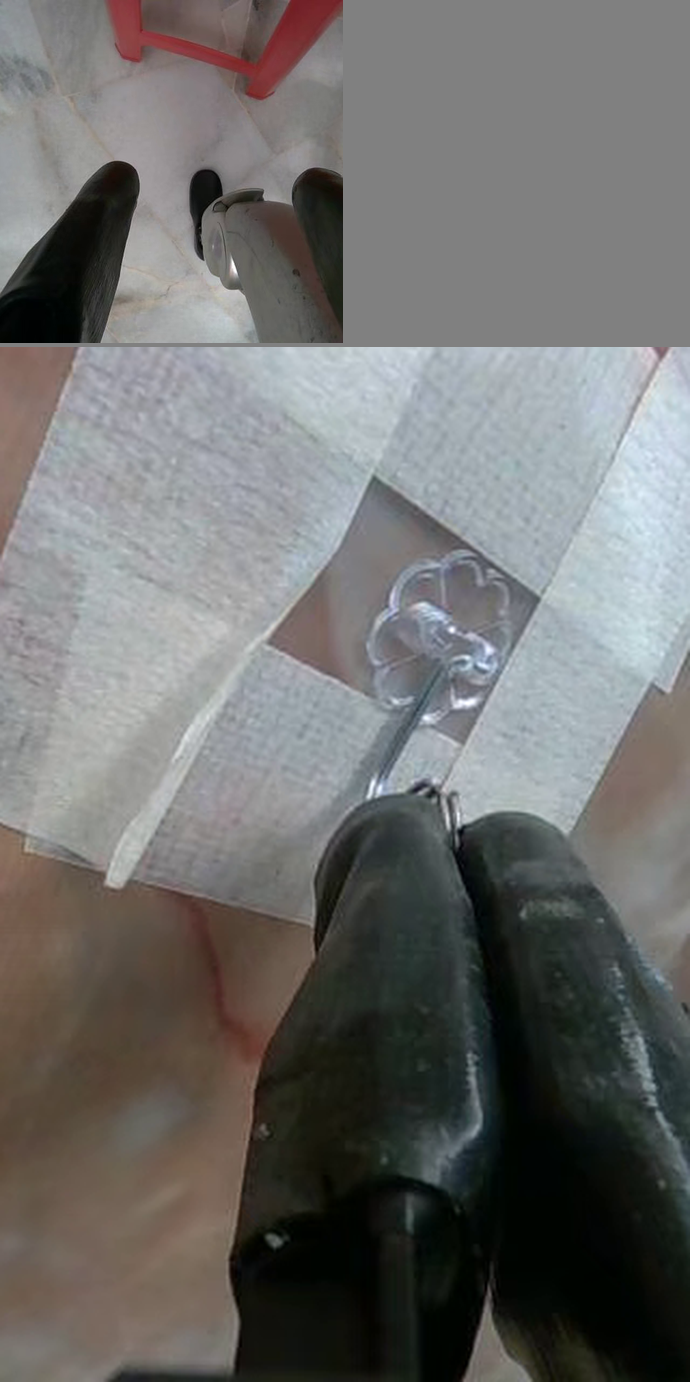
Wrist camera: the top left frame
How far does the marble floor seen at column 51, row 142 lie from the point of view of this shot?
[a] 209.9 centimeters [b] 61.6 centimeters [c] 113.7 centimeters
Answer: [b]
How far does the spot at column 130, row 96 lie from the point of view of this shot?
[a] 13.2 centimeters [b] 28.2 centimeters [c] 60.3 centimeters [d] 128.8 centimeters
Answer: [c]
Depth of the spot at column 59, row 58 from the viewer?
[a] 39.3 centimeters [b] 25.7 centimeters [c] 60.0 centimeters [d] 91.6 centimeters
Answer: [c]
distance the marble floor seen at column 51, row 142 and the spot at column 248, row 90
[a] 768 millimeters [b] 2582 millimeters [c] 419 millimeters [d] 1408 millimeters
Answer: [c]
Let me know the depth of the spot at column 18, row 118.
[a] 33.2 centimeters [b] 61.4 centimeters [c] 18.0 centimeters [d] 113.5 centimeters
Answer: [b]
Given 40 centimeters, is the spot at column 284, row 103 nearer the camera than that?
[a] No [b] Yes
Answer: [a]
